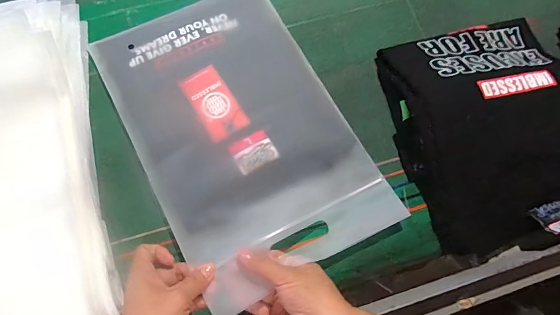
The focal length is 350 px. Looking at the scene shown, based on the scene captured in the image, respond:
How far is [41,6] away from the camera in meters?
0.41

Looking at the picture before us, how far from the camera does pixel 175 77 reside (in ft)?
1.37

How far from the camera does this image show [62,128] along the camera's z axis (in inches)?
14.80

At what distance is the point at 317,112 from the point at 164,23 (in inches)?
9.05

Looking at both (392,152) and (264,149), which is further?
(392,152)

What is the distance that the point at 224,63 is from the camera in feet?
1.43

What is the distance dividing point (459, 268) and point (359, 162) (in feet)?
0.55

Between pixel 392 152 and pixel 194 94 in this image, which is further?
pixel 392 152

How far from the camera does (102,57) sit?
0.43 m

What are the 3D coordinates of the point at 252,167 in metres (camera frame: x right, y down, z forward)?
(-0.033, 0.012, 0.399)

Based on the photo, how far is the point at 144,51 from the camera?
1.408ft

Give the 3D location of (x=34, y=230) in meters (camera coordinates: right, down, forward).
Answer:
(-0.295, 0.088, 0.391)

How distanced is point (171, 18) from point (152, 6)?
4.8cm

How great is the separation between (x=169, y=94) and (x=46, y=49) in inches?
5.79

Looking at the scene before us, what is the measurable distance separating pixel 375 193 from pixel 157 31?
338 millimetres

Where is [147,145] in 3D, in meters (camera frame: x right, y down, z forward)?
(-0.156, -0.014, 0.396)

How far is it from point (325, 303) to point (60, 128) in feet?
1.11

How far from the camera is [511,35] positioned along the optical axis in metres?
0.51

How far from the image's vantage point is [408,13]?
512 millimetres

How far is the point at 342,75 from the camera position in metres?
0.47

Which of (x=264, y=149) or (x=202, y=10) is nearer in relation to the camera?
(x=264, y=149)
